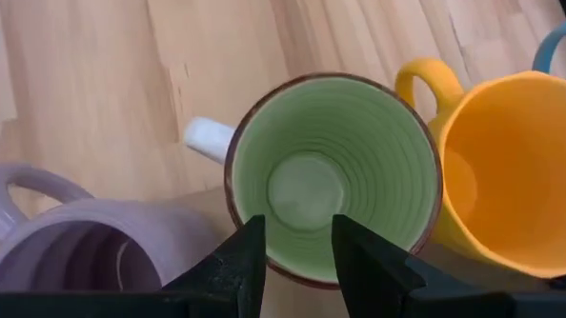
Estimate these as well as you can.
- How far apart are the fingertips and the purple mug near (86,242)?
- around 0.12 metres
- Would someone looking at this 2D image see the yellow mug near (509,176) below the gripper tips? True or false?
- false
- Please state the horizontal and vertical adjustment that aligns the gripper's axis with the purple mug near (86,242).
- 0.11 metres left / 0.03 metres down
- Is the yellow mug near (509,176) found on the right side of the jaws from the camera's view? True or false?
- true
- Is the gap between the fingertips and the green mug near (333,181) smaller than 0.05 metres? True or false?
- false
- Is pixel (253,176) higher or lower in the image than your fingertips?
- higher
